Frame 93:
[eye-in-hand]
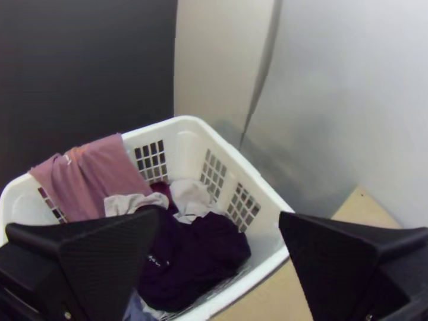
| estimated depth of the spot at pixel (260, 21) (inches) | 19 |
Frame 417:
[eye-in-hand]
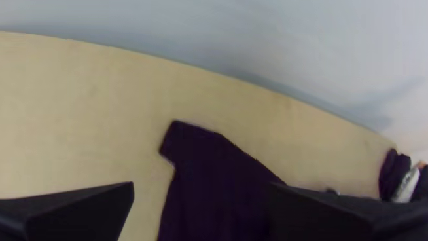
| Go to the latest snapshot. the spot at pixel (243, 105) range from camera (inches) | 13 |
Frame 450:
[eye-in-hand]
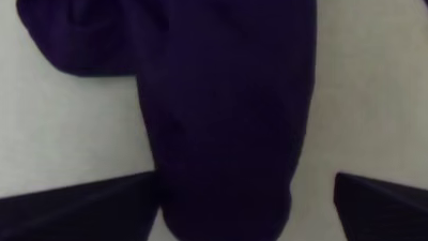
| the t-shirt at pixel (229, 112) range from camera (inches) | 5 |
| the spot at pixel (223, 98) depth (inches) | 5 |
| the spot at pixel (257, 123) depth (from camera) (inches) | 5 |
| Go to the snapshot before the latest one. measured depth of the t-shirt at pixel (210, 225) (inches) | 10 |
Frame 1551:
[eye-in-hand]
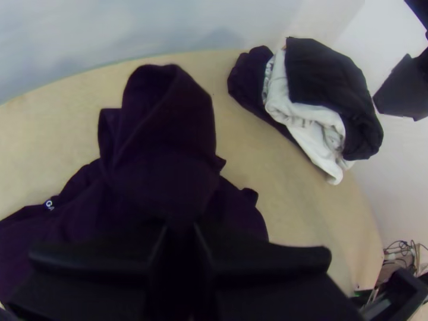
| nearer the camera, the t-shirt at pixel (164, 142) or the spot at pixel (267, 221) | t-shirt at pixel (164, 142) |
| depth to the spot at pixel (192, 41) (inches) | 18 |
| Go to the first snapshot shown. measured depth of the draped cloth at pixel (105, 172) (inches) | 17 |
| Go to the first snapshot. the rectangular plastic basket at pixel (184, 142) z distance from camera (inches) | 21 |
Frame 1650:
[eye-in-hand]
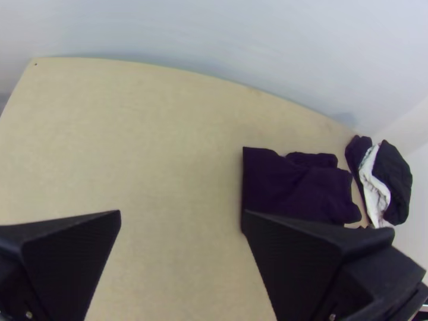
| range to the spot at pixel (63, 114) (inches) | 12 |
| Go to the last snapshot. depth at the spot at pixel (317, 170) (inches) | 17 |
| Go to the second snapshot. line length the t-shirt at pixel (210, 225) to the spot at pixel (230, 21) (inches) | 10 |
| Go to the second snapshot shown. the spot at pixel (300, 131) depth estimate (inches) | 15 |
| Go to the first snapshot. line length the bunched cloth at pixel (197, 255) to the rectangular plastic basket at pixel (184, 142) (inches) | 11 |
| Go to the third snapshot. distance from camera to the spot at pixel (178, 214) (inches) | 5 |
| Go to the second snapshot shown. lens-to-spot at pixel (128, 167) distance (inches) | 9 |
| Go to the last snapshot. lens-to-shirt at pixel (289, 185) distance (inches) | 15 |
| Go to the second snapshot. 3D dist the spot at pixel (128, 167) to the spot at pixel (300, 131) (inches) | 11 |
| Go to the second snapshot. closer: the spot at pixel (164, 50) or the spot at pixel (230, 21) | spot at pixel (230, 21) |
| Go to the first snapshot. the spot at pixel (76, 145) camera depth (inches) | 35 |
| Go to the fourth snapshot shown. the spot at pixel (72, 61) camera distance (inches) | 11 |
